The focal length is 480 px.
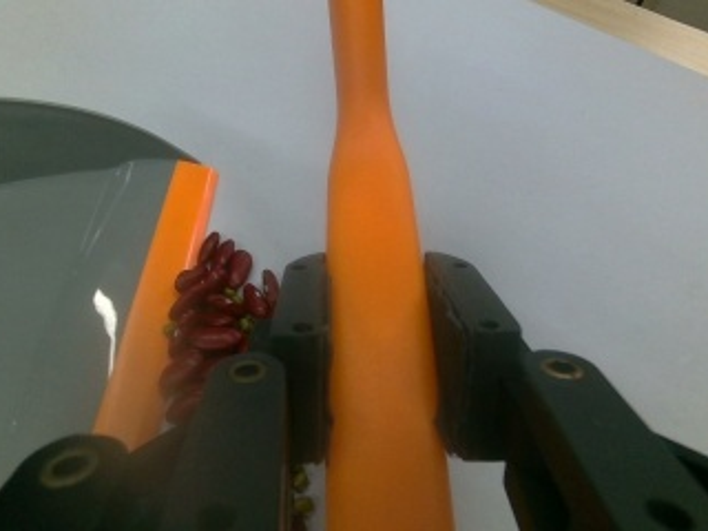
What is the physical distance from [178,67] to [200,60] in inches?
0.48

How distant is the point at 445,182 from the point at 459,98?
0.199 feet

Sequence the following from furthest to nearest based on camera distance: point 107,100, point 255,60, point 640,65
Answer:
point 640,65
point 255,60
point 107,100

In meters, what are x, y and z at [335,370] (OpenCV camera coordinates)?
(-0.004, 0.019, 0.088)

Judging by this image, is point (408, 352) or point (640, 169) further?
point (640, 169)

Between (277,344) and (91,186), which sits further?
(91,186)

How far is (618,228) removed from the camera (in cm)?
21.3

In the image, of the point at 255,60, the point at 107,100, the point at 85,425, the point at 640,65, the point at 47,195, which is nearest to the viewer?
the point at 85,425

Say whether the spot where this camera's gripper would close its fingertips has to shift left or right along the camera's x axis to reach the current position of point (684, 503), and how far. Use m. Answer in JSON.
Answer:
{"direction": "right", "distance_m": 0.028}

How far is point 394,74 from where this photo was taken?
25.4 centimetres

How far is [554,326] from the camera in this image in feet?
0.59

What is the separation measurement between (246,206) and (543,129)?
0.15 m

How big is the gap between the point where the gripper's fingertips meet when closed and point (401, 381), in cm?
3.2

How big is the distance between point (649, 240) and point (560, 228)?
0.129ft

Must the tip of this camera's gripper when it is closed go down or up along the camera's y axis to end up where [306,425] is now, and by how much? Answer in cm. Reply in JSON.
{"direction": "down", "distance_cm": 2.0}

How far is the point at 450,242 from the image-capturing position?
197 millimetres

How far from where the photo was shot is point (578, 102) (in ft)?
0.85

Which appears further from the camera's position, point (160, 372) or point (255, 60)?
point (255, 60)

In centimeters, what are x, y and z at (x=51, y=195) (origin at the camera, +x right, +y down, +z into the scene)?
(-12.0, -2.8, 18.5)

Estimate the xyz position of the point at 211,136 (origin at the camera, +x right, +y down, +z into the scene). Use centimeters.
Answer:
(-6.5, -5.8, 21.4)

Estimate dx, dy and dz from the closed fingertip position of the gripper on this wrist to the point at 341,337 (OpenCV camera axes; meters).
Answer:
(-0.006, 0.007, -0.021)

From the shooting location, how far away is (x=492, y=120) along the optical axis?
0.795 feet

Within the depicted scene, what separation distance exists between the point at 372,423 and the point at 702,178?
0.779 feet

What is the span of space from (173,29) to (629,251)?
0.25m

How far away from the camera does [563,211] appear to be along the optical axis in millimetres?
214

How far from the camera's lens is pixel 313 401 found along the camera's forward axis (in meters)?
0.08

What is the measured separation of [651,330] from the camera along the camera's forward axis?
0.611 ft
